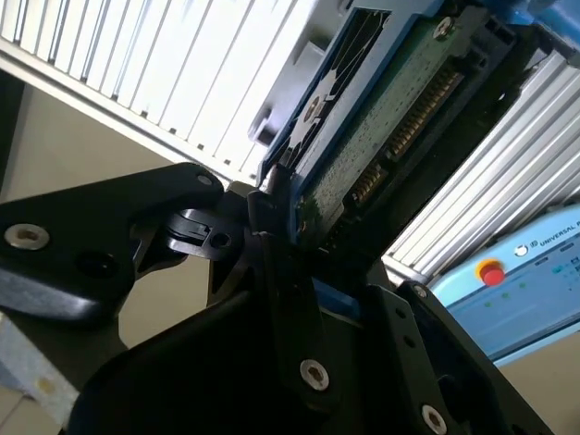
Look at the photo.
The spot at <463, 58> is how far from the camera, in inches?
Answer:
3.4in
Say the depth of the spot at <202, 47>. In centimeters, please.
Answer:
43.1cm
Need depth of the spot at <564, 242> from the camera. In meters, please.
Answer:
0.488m
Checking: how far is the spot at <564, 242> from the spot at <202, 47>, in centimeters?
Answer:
53.2cm
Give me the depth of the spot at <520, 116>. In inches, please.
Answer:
17.2in
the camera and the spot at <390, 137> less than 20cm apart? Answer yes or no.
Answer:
yes
